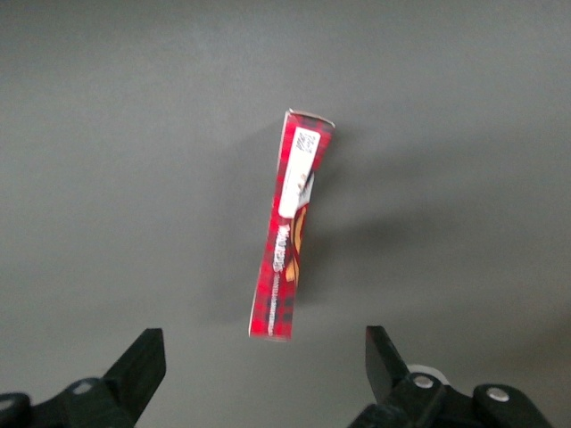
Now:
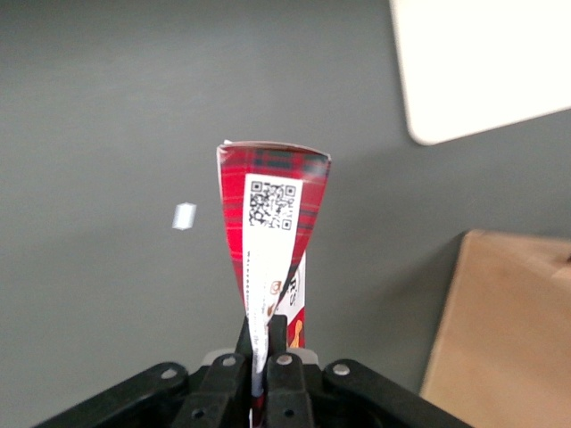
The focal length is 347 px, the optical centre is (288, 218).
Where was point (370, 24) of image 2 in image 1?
out of view
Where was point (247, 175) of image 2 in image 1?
moved
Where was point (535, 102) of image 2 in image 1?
out of view
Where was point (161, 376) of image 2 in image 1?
on the gripper
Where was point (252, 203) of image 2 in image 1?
moved
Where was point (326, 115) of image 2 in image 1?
[495, 98]
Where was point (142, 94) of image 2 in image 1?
[257, 72]
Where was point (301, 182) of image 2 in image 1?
moved
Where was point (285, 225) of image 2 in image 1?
moved
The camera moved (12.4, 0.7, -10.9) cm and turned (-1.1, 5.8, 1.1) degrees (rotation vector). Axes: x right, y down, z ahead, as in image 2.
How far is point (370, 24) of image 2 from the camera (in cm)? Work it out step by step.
Match in image 1: out of view, so can't triangulate
Estimated depth ≈ 46.0 cm
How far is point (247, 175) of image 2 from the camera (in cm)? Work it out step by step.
Match in image 1: it moved, so can't triangulate
Estimated depth ≈ 11.9 cm
